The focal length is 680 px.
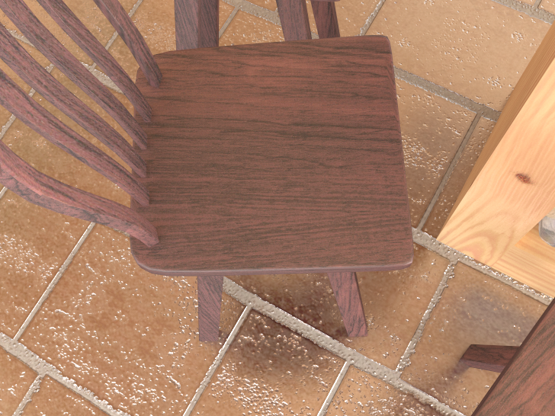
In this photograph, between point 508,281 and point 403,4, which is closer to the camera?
point 508,281

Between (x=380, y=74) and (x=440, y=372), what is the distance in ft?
3.15

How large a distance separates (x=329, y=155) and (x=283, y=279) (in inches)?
33.8

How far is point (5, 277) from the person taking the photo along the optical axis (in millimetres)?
1892

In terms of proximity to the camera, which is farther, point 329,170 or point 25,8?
point 329,170

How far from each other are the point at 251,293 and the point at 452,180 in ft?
2.13

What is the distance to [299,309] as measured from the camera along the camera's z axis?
184cm

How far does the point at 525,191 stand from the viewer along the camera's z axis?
141 centimetres

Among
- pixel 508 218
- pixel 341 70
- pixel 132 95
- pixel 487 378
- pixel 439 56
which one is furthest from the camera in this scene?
pixel 439 56

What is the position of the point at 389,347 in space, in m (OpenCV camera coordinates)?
(0.29, 0.36, 1.80)

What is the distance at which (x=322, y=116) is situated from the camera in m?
1.08

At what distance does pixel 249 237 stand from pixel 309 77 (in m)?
0.29

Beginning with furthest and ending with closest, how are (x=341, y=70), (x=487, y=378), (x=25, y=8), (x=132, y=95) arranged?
(x=487, y=378)
(x=341, y=70)
(x=132, y=95)
(x=25, y=8)

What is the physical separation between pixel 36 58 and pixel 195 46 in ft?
2.85

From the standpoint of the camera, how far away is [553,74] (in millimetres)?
1051

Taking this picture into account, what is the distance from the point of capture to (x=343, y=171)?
1047mm

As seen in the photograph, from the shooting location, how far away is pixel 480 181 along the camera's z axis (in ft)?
4.81

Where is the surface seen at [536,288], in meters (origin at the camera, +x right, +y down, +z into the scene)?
(0.68, 0.21, 1.83)

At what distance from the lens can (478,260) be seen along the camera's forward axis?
6.13 feet

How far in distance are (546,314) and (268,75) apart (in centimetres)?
55

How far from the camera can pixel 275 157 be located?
41.7 inches

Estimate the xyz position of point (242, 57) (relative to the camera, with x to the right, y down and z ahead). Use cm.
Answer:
(-6, -25, 112)
